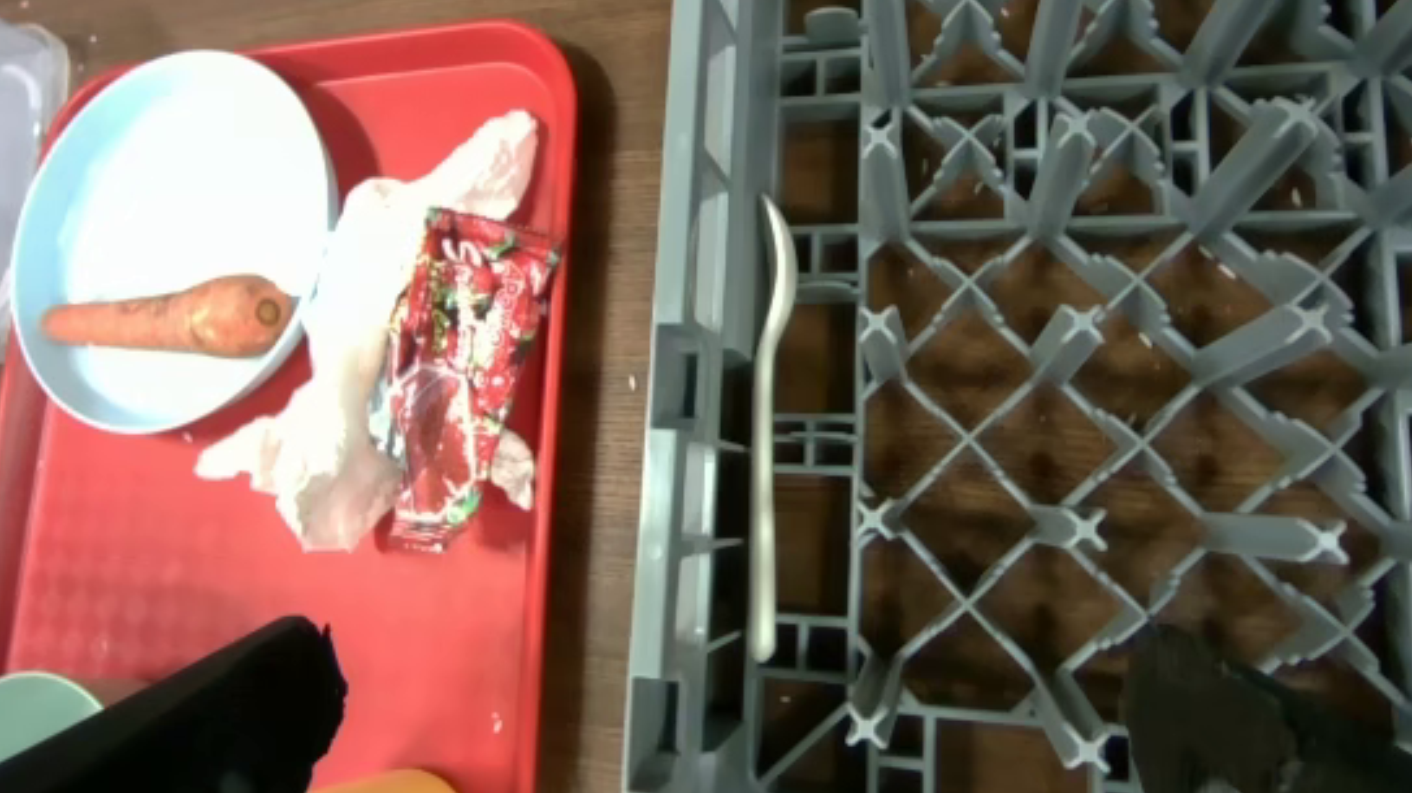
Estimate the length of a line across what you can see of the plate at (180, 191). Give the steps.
Actual span ≈ 18.3 cm
Opposite edges: (116, 430), (225, 52)
Span in the image = √((225 - 116)² + (430 - 52)²) = 393 px
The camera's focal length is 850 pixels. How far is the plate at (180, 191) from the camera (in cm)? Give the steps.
Distance = focal length · actual span / span in the image = 850 · 18.3 / 393 = 39.6 cm
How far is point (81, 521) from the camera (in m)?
0.400
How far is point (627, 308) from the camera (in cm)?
34.8
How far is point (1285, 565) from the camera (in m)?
0.264
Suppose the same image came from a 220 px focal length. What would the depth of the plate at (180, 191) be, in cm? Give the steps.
Distance = focal length · actual span / span in the image = 220 · 18.3 / 393 = 10.2 cm
